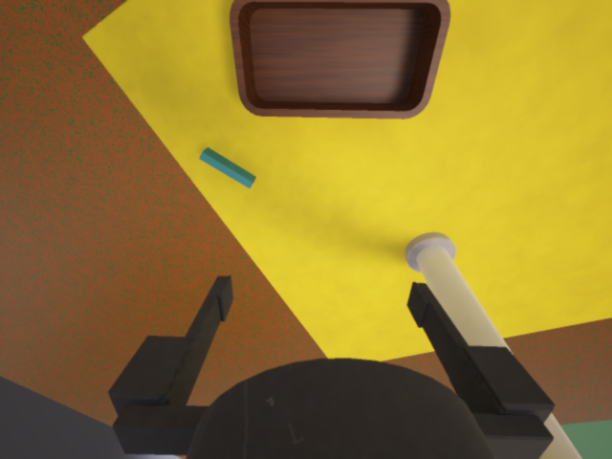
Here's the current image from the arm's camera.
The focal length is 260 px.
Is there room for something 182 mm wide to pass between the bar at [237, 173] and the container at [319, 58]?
no
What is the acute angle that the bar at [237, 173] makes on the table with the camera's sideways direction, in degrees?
roughly 34°
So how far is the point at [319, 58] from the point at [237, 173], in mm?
roughly 195 mm
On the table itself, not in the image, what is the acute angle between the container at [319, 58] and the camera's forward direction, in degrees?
roughly 87°
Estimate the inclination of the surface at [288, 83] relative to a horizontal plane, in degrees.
roughly 0°
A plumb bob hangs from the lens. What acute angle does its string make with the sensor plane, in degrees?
roughly 55°
